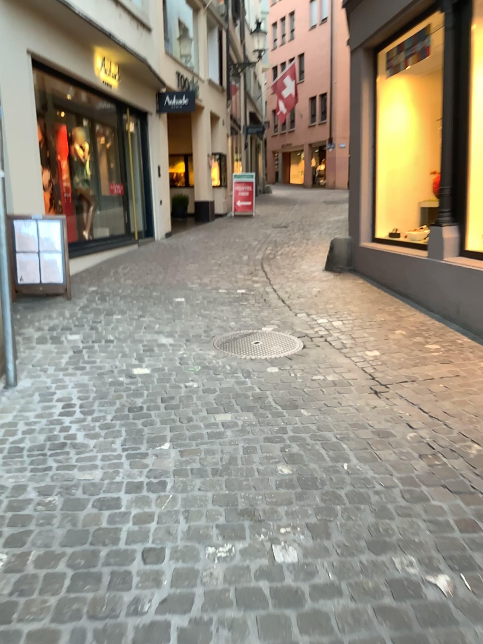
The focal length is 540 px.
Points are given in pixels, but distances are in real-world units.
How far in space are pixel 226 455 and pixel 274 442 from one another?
26 cm

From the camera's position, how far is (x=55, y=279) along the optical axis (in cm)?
476

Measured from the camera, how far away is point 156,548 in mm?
1834

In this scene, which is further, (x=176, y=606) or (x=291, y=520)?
(x=291, y=520)

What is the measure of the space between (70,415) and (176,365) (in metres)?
0.92

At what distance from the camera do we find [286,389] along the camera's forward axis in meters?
3.25

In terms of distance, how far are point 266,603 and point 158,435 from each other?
1.18 meters

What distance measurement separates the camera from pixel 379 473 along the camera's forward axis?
7.64 ft

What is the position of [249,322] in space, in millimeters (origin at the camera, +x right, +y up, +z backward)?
(74, -62, -4680)

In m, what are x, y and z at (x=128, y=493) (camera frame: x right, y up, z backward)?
(-0.45, -0.71, -2.15)

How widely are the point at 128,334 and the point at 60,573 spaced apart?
8.62 ft

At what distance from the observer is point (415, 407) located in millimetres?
3012

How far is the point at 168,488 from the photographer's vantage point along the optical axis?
2193 mm

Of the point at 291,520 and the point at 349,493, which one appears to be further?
the point at 349,493

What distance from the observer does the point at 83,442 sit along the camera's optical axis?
2555 mm

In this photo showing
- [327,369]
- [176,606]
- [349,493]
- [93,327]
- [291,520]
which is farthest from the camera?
[93,327]

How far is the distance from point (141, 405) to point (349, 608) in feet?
5.54

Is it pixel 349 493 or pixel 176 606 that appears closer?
pixel 176 606

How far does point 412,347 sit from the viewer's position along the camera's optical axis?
403 centimetres

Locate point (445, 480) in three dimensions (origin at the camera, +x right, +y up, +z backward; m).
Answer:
(0.87, -0.70, -2.29)

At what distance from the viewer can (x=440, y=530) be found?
195 centimetres

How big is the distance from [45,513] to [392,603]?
1.26 meters

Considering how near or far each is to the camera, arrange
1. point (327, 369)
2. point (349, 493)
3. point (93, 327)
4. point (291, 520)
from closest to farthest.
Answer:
point (291, 520), point (349, 493), point (327, 369), point (93, 327)
